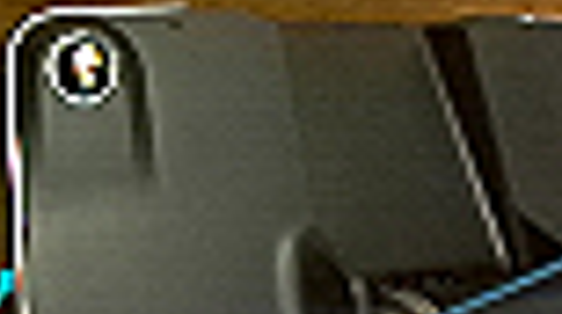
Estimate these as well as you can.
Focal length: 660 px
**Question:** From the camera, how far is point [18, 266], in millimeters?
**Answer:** 424 mm

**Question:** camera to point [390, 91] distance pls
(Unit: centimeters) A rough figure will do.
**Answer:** 65 cm

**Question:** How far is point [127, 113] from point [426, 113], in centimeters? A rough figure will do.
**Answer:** 30 cm

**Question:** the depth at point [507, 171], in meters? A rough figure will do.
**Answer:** 0.62 m

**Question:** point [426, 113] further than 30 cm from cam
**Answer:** yes

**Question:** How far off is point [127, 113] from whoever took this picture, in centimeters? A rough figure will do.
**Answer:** 49 cm

